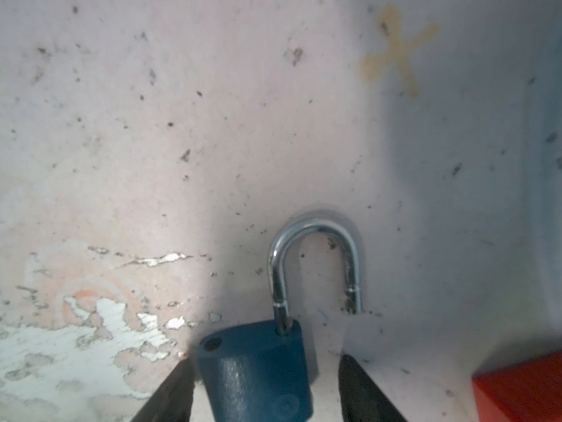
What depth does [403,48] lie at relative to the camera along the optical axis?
0.076 metres

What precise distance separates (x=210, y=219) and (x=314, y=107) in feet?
0.157

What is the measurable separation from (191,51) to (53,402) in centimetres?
14.2

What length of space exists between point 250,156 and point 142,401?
105 millimetres

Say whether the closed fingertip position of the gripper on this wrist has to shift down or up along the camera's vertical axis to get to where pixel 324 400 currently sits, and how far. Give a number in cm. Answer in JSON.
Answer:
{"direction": "down", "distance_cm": 1.7}

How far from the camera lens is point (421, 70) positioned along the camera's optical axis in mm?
77

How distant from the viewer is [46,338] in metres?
0.084

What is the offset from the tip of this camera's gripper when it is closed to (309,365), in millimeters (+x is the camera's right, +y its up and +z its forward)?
(19, -1, 4)

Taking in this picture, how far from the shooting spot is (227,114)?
0.247 feet

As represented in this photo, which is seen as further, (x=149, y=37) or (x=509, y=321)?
(x=509, y=321)

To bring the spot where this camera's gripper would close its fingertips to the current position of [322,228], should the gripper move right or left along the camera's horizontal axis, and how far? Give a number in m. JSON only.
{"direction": "right", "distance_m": 0.022}

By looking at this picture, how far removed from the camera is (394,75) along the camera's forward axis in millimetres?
77

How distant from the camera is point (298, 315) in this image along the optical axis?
0.089 m

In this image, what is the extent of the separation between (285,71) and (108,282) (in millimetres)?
91

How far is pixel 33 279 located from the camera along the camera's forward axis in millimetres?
80

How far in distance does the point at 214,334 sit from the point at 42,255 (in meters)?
0.068

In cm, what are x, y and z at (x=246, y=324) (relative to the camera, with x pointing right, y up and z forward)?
(-1.4, -4.1, 8.8)

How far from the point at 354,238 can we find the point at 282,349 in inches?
1.71

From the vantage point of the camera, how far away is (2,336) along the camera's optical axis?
0.270ft

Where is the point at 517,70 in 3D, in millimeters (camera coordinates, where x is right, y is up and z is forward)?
(69, 38, 79)

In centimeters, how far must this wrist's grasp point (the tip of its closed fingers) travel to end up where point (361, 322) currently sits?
4.3

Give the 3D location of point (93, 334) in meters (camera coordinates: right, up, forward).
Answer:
(-0.074, -0.045, 0.085)

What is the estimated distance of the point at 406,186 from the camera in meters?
0.083
